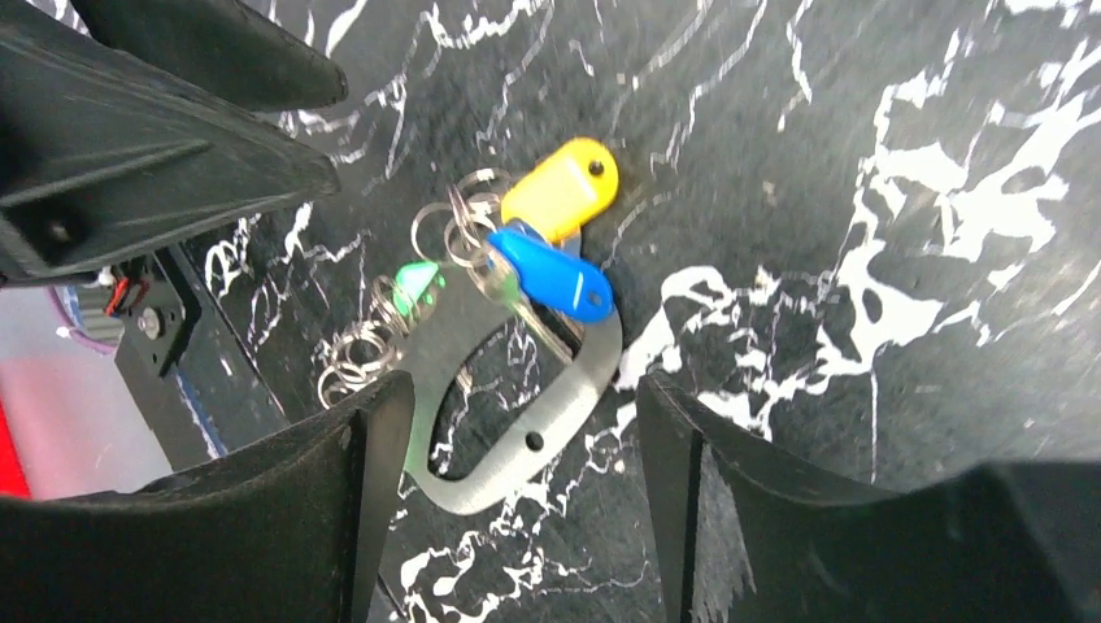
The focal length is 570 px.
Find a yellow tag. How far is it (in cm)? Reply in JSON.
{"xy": [564, 194], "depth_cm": 17.9}
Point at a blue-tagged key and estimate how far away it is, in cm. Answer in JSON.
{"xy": [564, 282], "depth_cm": 18.2}
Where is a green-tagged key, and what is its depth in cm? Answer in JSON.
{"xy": [418, 273], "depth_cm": 23.2}
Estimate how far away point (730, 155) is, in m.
0.166
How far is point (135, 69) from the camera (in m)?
0.140
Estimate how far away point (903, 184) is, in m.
0.144
